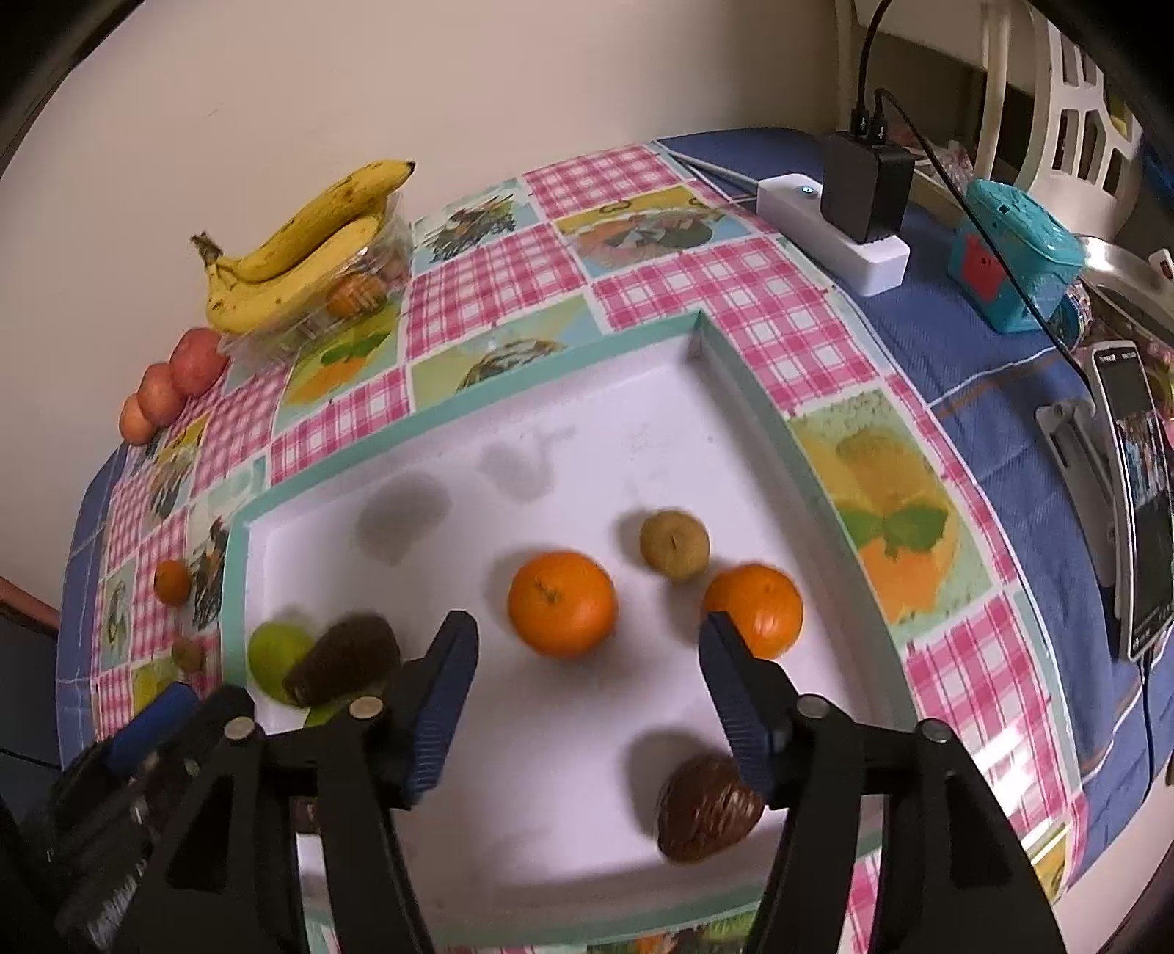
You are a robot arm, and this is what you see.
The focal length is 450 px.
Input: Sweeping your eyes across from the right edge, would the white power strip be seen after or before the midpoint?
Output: before
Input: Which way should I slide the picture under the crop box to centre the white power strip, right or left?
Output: left
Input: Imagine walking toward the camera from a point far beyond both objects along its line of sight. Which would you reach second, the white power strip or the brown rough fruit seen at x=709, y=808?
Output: the brown rough fruit
